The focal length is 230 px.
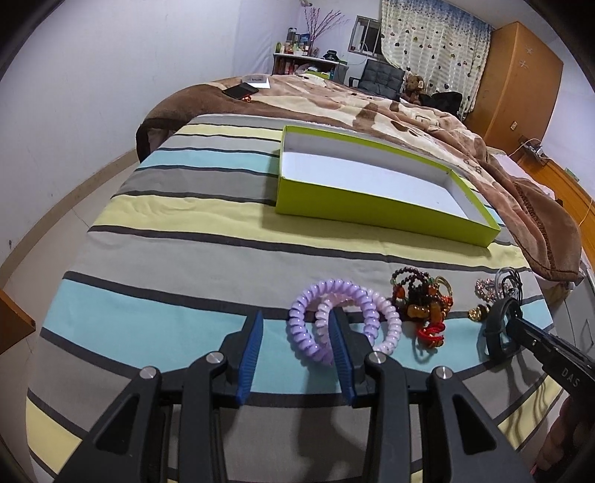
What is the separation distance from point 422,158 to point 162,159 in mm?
364

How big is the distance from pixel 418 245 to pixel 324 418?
17.1 centimetres

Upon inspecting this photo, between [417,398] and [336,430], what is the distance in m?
0.052

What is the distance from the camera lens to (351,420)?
3.72 inches

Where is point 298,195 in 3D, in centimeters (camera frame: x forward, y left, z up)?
(17.5, -0.3, 4.7)

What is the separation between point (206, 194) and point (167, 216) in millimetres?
43

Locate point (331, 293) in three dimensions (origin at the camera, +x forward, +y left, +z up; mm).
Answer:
(137, -23, -23)

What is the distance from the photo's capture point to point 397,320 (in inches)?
5.14

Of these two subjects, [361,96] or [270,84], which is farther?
[361,96]

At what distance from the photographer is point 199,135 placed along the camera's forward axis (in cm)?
28.2

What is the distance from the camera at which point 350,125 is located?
629 mm

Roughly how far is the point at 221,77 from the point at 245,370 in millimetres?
2094

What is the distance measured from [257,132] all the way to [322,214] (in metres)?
0.213

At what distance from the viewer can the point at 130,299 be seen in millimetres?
117

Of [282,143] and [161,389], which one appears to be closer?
[161,389]

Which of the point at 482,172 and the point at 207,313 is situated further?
the point at 482,172

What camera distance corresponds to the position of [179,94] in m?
0.560

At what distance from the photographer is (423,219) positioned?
191 mm

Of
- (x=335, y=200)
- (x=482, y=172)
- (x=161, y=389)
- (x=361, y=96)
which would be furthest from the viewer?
(x=361, y=96)

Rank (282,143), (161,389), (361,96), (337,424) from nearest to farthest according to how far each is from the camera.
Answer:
1. (161,389)
2. (337,424)
3. (282,143)
4. (361,96)

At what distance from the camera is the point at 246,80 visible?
0.736 meters

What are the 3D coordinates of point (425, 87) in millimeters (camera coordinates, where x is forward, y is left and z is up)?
(1624, -1395, 1778)

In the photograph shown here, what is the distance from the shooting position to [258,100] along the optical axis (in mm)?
655
